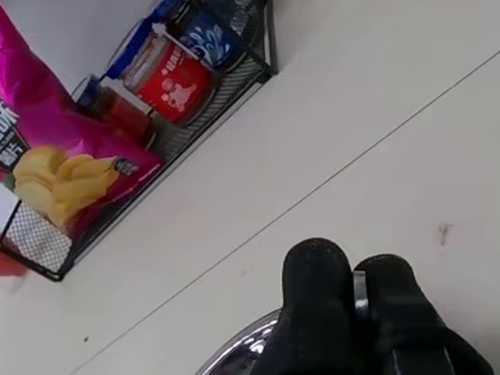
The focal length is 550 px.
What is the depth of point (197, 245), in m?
0.334
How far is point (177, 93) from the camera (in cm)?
45.8
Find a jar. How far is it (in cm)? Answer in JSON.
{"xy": [167, 75], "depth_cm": 45.0}
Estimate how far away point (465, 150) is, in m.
0.203
